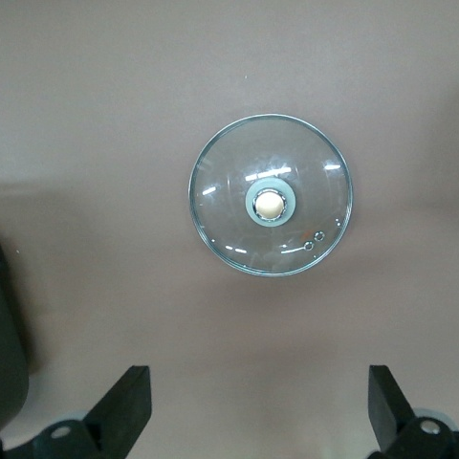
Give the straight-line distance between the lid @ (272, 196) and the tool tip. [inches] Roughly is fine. About 14 inches from the lid @ (272, 196).
